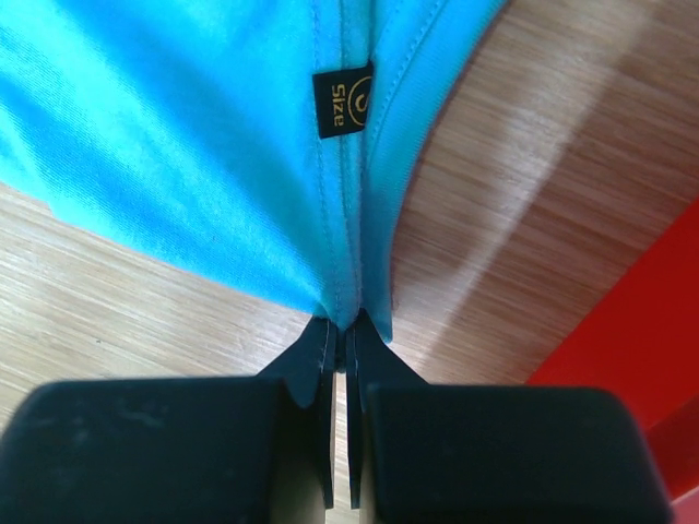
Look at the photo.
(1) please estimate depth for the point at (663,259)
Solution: approximately 4.5 inches
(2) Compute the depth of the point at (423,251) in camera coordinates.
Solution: approximately 5.5 inches
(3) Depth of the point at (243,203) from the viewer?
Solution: approximately 5.4 inches
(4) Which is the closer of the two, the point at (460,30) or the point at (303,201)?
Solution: the point at (460,30)
